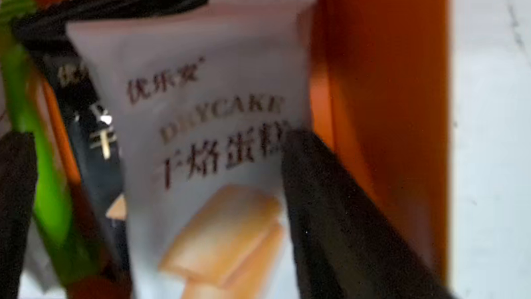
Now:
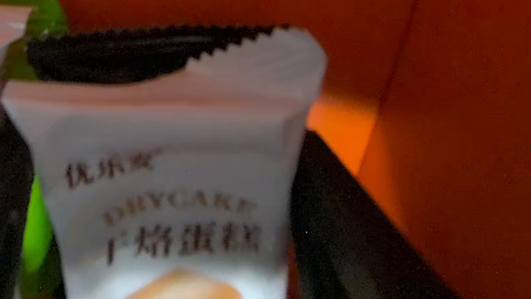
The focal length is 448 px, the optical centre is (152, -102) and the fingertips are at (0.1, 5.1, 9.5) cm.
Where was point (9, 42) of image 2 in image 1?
out of view
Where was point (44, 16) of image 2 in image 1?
[17, 5]
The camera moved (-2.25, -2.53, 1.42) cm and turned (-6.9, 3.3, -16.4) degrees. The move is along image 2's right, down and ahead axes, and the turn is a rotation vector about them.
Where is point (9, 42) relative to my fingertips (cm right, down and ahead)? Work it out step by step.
Match in image 1: out of view, so can't triangulate
Depth ≈ 8.2 cm
Right of the camera = (x − centre x) × depth / focal length = (9 − 152) × 8.2 / 448 = -2.6 cm
Down from the camera = (y − centre y) × depth / focal length = (42 − (-102)) × 8.2 / 448 = 2.6 cm
Offset = (right, down, depth) − fingertips = (-2.6, 2.6, 8.2) − (0.1, 5.1, 9.5) = (-2.7, -2.5, -1.3) cm
Is that point where the fingertips would close? no
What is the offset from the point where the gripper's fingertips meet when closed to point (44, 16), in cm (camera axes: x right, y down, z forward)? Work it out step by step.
Match in image 1: (17, 5)
Lens distortion: small
Corrected for the turn = (17, 5) rotated by (6.9, -3.3, 16.4) degrees = (-26, -94)
Disparity in y = -94 − 16 = -110 px
Pixels from centre = -94 − (-102) = 8 px
Depth = (focal length × move down − pixels from centre × move ahead) / disparity = (448 × (-2.53) − 8 × 1.42) / (-110) = (-1133.44 − 11.36) / (-110) = -1144.8 / (-110) = 10.4 cm
Right of the camera = (x − centre x) × depth / focal length = (44 − 152) × 10.4 / 448 = -2.5 cm
Down from the camera = (y − centre y) × depth / focal length = (16 − (-102)) × 10.4 / 448 = 2.7 cm
Offset = (right, down, depth) − fingertips = (-2.5, 2.7, 10.4) − (0.1, 5.1, 9.5) = (-2.6, -2.4, 0.9) cm
Is that point where the fingertips would close? no
